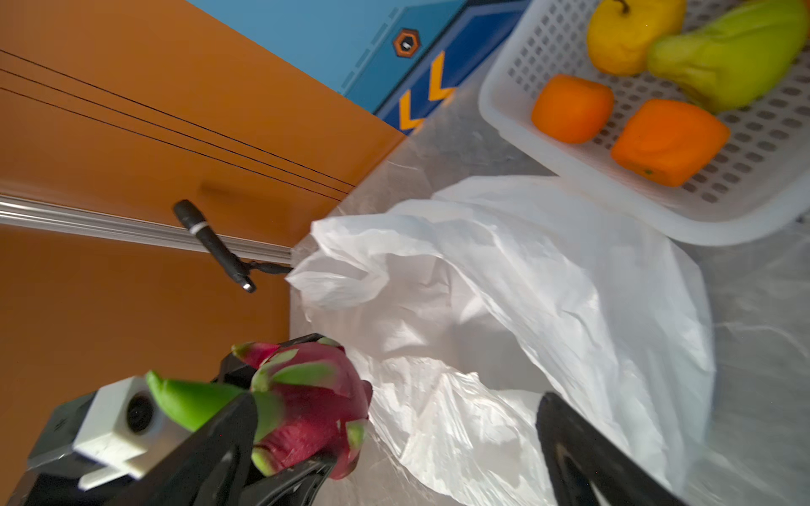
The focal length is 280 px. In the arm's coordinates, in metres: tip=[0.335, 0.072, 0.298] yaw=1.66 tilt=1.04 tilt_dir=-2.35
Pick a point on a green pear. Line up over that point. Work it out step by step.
Green pear: pixel (728, 57)
Going straight down, the gripper lands at: (548, 365)
Error right in the picture ≈ 0.119 m
Error up in the picture ≈ 0.200 m
Picture right, in the arm's axes = (cos(yaw), sin(yaw)) = (cos(1.66), sin(1.66)) = (-0.089, 0.996)
Picture up, in the arm's axes = (-sin(yaw), cos(yaw)) = (-0.996, -0.089)
Move = error right × picture right + error up × picture up = 0.119 × (-0.089, 0.996) + 0.200 × (-0.996, -0.089) = (-0.210, 0.101) m
Target = tip + move = (0.335, 0.072) + (-0.210, 0.101) = (0.125, 0.173) m
Distance to move = √((-0.210)² + 0.101²) = 0.233 m
Lined up already (within 0.02 m)? 0.233 ≥ 0.02, so no
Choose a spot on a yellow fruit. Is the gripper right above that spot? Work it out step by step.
Yellow fruit: pixel (631, 35)
Going straight down, the gripper lands at: (548, 365)
Error right in the picture ≈ 0.074 m
Error up in the picture ≈ 0.261 m
Picture right, in the arm's axes = (cos(yaw), sin(yaw)) = (cos(1.66), sin(1.66)) = (-0.089, 0.996)
Picture up, in the arm's axes = (-sin(yaw), cos(yaw)) = (-0.996, -0.089)
Move = error right × picture right + error up × picture up = 0.074 × (-0.089, 0.996) + 0.261 × (-0.996, -0.089) = (-0.267, 0.050) m
Target = tip + move = (0.335, 0.072) + (-0.267, 0.050) = (0.068, 0.122) m
Distance to move = √((-0.267)² + 0.050²) = 0.272 m
Lined up (within 0.02 m)? 0.272 ≥ 0.02, so no
